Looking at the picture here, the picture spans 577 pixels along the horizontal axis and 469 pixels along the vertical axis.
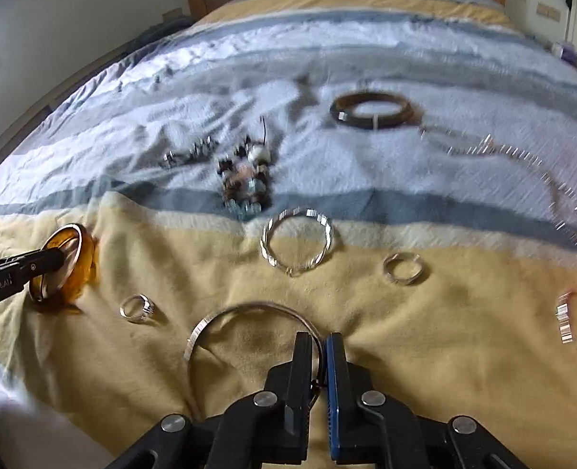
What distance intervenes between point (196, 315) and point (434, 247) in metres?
0.127

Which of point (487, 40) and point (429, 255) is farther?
point (487, 40)

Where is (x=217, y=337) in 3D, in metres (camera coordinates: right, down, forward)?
(-0.035, 0.048, 0.131)

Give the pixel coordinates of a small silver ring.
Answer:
(403, 268)

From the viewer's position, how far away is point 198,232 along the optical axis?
0.597 feet

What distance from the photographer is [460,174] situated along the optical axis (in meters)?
0.166

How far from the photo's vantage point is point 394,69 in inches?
12.31

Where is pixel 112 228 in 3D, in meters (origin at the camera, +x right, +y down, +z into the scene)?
(-0.126, -0.007, 0.183)

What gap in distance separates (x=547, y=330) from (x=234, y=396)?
0.148 meters

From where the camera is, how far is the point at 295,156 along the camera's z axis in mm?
211

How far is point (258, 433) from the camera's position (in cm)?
6.5

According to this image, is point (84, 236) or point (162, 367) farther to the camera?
point (84, 236)

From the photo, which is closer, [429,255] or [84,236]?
[429,255]

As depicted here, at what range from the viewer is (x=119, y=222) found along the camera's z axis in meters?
0.185

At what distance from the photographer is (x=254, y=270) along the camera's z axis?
15.3 cm

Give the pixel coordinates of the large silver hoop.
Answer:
(244,307)

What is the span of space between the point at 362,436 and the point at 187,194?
0.641 feet

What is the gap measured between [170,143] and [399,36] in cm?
51.1

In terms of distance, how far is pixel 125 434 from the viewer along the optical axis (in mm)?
97
